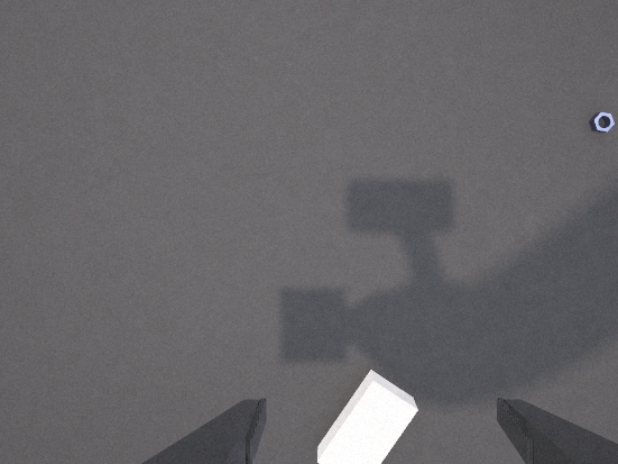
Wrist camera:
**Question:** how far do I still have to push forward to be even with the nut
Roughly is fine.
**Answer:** The nut: 5 in.

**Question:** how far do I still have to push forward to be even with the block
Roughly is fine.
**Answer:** The block: 4 in.

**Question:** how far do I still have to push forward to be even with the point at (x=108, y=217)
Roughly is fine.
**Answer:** The point at (x=108, y=217): 5 in.

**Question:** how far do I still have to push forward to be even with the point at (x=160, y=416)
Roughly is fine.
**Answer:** The point at (x=160, y=416): 5 in.

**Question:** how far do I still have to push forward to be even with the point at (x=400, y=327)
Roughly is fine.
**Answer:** The point at (x=400, y=327): 5 in.

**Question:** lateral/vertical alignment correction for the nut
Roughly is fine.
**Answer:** About 5 in to the right and 4 in up.

